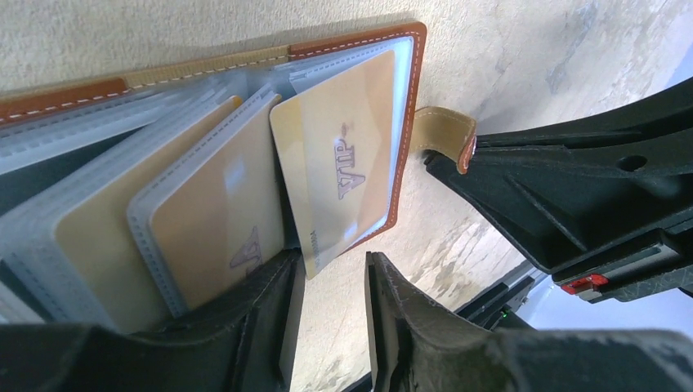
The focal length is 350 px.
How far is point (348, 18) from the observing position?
11.4 cm

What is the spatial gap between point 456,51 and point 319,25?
75 mm

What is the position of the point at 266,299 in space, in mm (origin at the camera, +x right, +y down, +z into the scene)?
(-22, 26, 92)

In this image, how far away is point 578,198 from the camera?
15.6cm

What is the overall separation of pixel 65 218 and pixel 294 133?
6.0 cm

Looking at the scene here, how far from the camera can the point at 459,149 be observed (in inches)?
6.10

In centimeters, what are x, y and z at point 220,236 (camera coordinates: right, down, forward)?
(-3.7, 1.0, 9.8)

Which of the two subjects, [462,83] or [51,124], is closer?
[51,124]

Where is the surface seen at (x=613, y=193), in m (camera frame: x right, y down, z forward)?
(0.111, -0.002, 0.148)

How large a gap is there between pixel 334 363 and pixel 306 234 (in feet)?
0.508

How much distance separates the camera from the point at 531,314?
707 mm

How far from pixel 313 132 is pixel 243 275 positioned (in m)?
0.051

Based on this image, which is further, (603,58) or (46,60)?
(603,58)

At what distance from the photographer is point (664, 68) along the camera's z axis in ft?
1.328

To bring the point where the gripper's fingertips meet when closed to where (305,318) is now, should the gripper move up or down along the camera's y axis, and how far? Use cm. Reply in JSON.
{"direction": "down", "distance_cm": 4.2}

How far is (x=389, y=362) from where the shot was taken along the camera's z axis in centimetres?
8.5

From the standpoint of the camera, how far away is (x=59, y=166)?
0.078 meters

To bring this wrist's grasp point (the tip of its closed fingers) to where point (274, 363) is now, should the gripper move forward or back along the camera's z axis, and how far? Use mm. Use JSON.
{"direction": "back", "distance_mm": 46}

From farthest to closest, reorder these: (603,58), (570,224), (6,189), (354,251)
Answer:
(603,58) > (354,251) > (570,224) > (6,189)

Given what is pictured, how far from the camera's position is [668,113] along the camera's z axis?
0.134 meters

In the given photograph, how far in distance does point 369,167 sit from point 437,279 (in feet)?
0.594

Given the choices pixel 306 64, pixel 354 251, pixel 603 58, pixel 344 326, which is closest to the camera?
pixel 306 64

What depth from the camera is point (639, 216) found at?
141 mm

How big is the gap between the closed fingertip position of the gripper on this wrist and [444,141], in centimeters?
7.3

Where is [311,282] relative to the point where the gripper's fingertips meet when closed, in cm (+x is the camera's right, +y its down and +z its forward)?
(-1.3, 1.9, 3.2)

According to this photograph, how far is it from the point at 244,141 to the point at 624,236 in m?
0.153
